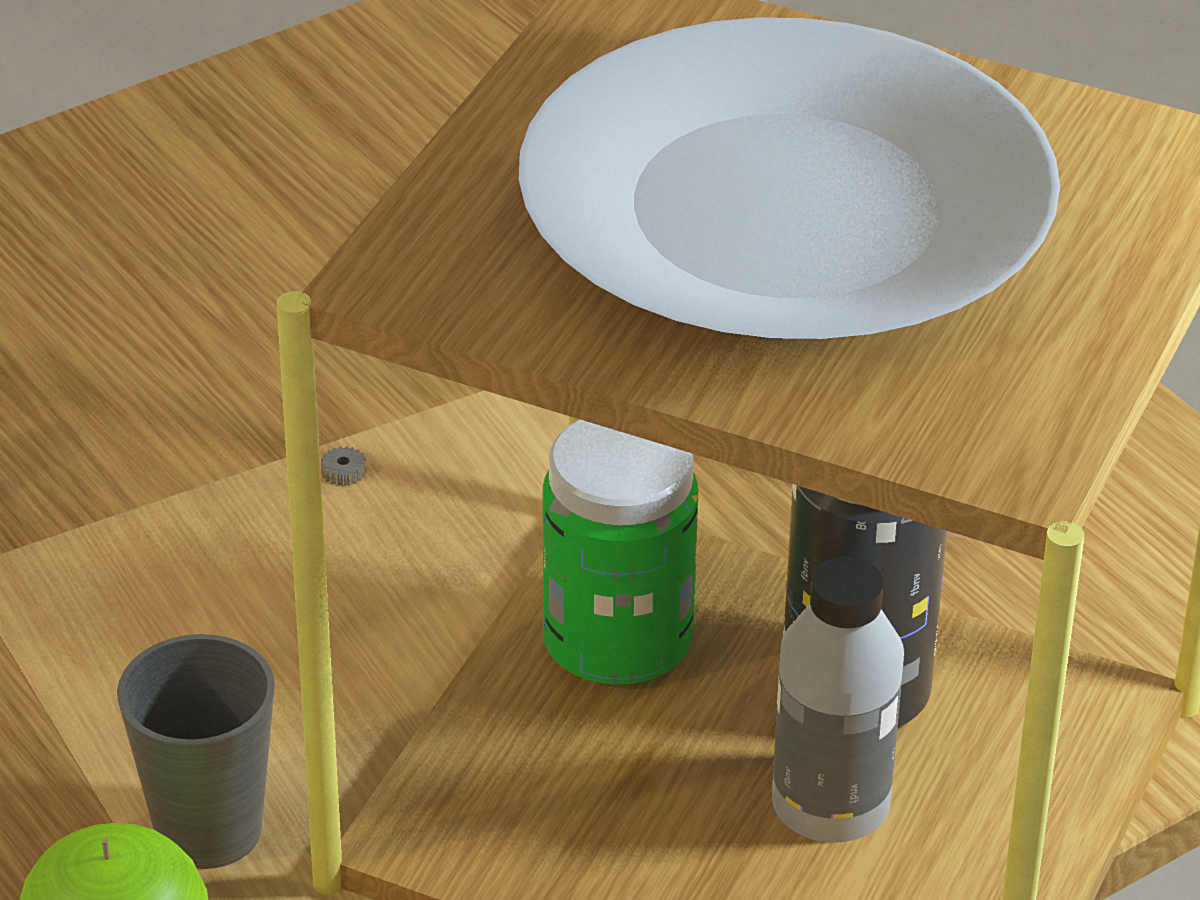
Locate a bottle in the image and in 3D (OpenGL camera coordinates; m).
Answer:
[838,707], at (0.100, -0.108, -1.498)

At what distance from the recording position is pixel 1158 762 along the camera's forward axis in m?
1.61

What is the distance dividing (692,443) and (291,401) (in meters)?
0.17

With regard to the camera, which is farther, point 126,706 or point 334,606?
point 334,606

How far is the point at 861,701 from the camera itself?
4.910 ft

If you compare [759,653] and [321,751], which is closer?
[321,751]

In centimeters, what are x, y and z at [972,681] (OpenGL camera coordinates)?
(17.0, -10.6, -162.8)

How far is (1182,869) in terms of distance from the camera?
280.7 centimetres

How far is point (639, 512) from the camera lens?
155.3 centimetres

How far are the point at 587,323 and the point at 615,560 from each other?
25.3 cm

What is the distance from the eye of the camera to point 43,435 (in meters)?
1.78

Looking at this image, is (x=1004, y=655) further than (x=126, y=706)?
Yes

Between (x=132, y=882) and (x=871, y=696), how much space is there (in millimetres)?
316

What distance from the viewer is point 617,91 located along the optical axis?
4.658 ft

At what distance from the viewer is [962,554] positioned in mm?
1716

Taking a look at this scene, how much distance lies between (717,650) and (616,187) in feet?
1.07

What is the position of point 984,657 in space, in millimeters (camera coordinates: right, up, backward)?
(177, -95, -1640)

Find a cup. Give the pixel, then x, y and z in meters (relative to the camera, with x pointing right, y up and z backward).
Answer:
(207, 773), at (-0.166, -0.137, -1.507)

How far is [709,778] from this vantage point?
158.0 cm
